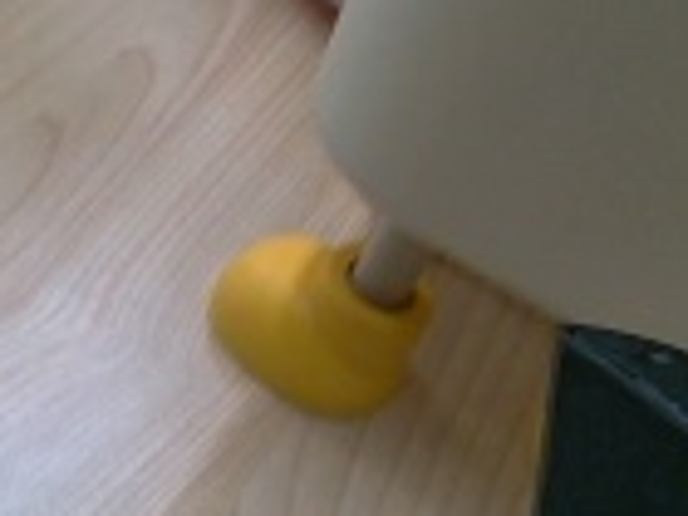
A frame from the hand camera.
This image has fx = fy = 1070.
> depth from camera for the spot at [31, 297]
22.6cm
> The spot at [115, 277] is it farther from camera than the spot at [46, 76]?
Nope
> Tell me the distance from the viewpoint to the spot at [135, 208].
25.5cm
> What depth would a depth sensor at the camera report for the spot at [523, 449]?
25.1cm
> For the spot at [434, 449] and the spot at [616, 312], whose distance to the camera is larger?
The spot at [434, 449]
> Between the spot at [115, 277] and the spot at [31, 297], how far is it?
2.1cm
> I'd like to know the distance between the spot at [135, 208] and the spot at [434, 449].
8.9cm
